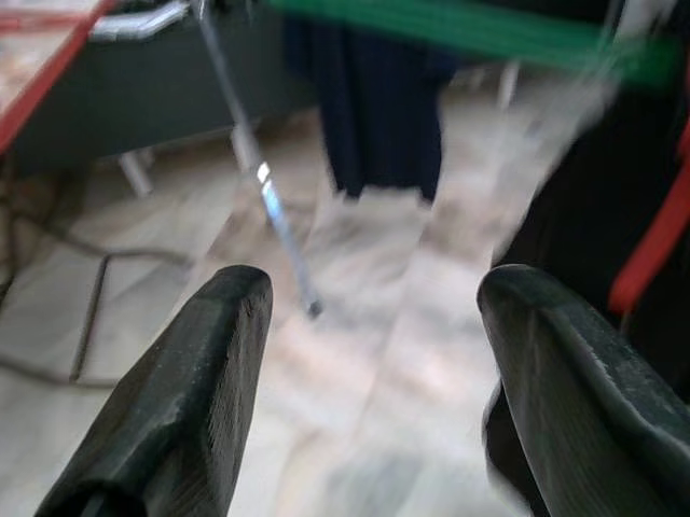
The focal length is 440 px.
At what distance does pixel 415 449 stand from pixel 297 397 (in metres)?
0.261

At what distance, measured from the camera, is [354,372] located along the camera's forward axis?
37.22 inches

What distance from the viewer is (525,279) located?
8.9 centimetres

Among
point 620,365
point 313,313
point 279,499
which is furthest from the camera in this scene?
point 313,313

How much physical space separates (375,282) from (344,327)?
0.537 ft

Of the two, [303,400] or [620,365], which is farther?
[303,400]

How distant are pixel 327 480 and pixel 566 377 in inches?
33.17

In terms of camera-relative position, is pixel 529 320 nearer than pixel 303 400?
Yes

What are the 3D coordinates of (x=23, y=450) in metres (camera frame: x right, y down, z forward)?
(-0.668, 0.398, 0.885)

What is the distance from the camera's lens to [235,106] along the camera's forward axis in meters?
0.894

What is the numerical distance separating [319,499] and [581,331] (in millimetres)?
847

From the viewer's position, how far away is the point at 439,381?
92.0 cm

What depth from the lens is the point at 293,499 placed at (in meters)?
0.795

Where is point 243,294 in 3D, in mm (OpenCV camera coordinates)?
(-20, 7, 81)

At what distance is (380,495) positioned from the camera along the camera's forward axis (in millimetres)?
789

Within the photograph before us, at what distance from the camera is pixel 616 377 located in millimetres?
60

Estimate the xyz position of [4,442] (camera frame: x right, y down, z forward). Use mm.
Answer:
(-719, 388, 903)

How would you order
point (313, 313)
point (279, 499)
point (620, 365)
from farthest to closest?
point (313, 313)
point (279, 499)
point (620, 365)

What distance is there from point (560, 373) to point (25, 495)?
1088mm

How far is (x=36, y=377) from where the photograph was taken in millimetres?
809

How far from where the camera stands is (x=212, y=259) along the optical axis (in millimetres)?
1279

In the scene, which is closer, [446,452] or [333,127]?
[446,452]

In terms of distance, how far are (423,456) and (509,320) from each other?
833 millimetres
